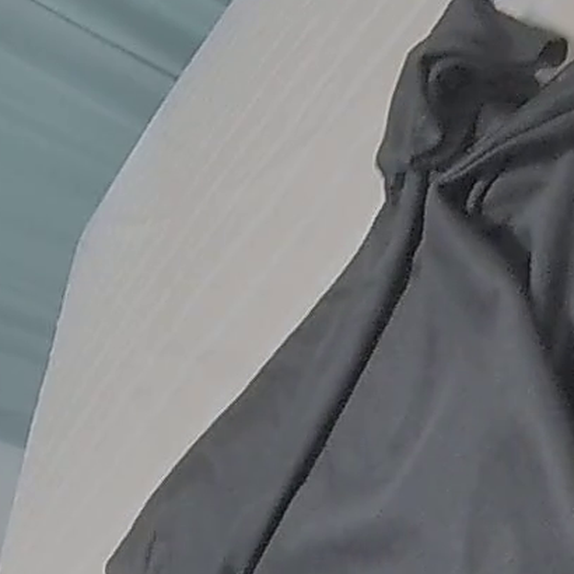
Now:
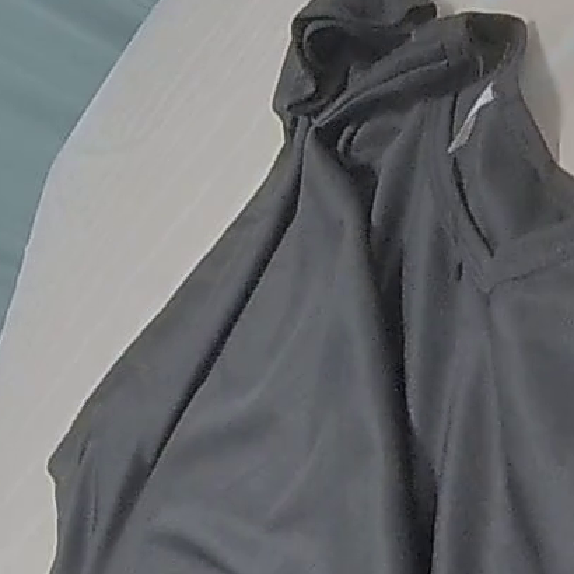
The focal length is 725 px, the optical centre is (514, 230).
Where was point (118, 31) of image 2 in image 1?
[139, 99]
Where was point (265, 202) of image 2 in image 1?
[367, 271]
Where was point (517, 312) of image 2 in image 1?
out of view
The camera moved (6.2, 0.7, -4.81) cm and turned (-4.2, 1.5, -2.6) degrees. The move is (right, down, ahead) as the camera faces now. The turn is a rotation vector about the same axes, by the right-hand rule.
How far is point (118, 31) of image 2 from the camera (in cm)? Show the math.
Match in image 1: (139, 99)
Lens distortion: too large to triangulate
Depth by eye ≈ 163.8 cm
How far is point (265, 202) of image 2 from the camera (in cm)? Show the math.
Match in image 1: (367, 271)
Lens distortion: too large to triangulate
Depth by eye ≈ 42.7 cm
